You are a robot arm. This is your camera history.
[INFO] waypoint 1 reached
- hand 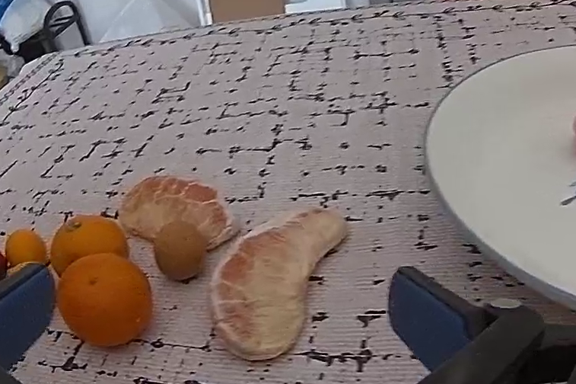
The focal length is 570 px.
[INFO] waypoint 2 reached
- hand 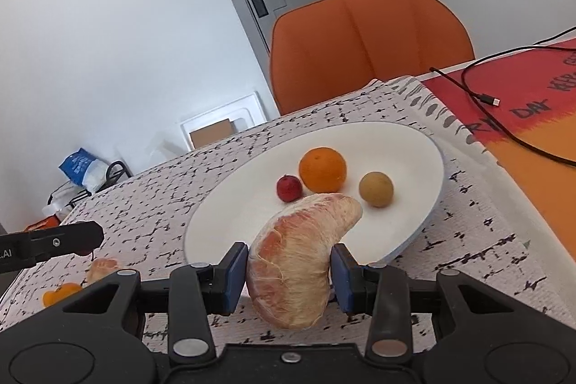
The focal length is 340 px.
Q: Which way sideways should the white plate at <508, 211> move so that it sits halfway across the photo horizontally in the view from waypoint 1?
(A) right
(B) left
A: B
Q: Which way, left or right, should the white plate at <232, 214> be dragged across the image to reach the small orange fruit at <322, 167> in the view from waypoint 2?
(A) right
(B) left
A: A
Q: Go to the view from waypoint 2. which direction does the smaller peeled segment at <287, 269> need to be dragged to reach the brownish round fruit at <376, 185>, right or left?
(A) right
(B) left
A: A
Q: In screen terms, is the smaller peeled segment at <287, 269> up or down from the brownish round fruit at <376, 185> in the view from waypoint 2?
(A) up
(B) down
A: B
